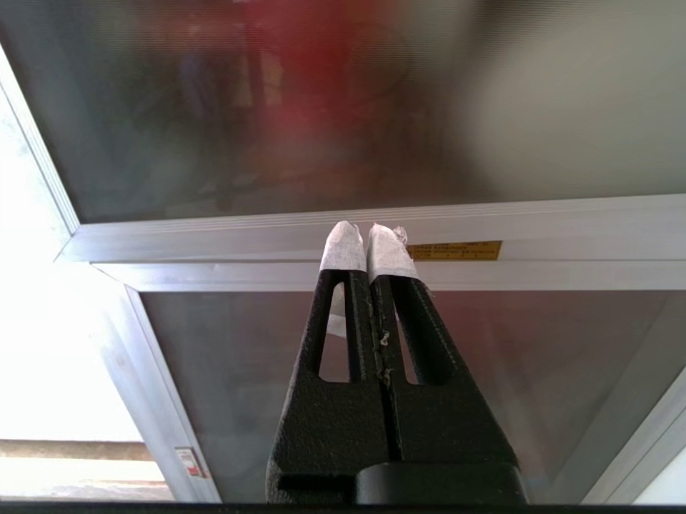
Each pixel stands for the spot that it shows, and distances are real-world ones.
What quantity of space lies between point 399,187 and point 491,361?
0.717ft

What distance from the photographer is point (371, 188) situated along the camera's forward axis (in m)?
0.360

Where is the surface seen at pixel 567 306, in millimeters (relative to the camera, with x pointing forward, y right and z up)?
(411, 197, -44)

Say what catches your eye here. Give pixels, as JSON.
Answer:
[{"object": "smaller glass panel", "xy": [508, 370]}]

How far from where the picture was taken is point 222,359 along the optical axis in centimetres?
50.3

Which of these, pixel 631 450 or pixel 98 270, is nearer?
pixel 98 270

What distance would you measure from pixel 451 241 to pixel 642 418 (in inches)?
14.43

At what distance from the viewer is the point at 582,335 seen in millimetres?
435

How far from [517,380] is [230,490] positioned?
1.488ft

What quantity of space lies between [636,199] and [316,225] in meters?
0.241

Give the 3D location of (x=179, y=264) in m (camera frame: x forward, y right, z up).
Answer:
(0.375, -0.136, -0.006)

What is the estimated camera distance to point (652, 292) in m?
0.396

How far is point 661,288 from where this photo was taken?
39.0cm

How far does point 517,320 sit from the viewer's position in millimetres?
423

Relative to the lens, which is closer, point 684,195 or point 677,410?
point 684,195

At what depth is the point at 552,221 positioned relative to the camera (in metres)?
0.354

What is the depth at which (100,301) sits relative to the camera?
1.451ft
